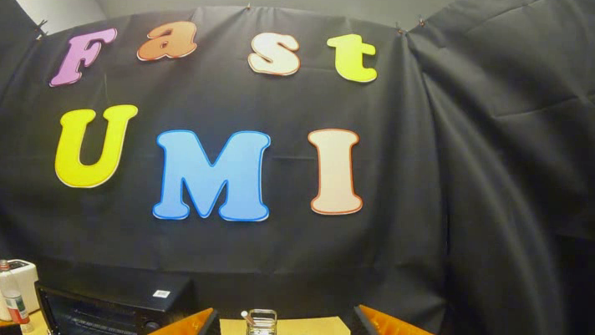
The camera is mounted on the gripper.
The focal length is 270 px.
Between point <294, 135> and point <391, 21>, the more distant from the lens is point <391, 21>.
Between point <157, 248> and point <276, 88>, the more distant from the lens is point <276, 88>.
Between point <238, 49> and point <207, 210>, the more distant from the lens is point <238, 49>.
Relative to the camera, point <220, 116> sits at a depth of 909 millimetres.
